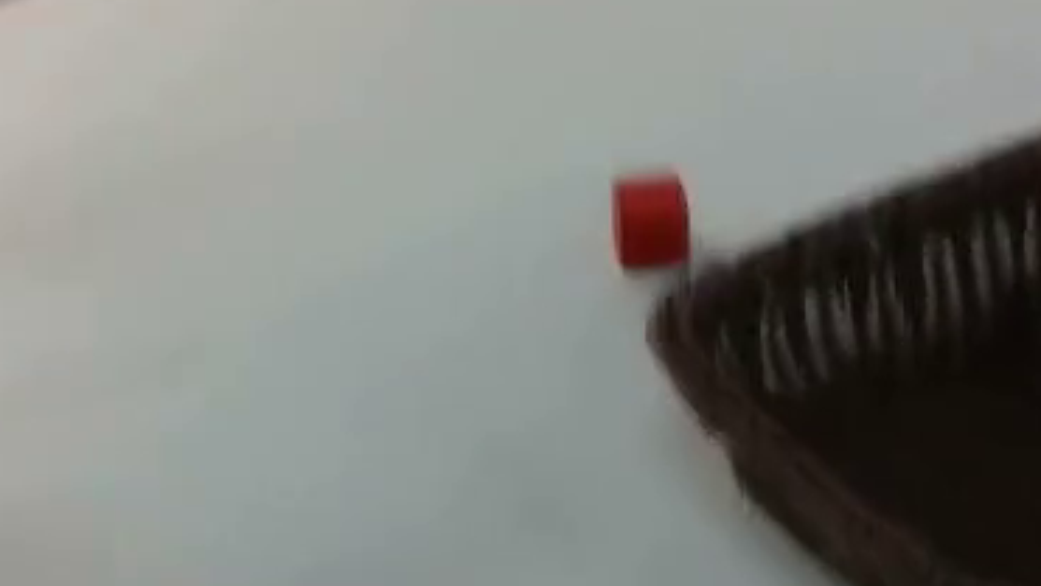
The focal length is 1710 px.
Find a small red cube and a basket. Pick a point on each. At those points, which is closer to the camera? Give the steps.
Small red cube: pixel (652, 217), depth ≈ 69.1 cm
Basket: pixel (932, 377), depth ≈ 62.3 cm
Depths: 62.3 < 69.1
Answer: basket
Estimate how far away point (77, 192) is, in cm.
79.4
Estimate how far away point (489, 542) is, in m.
0.59
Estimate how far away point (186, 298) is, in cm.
72.1
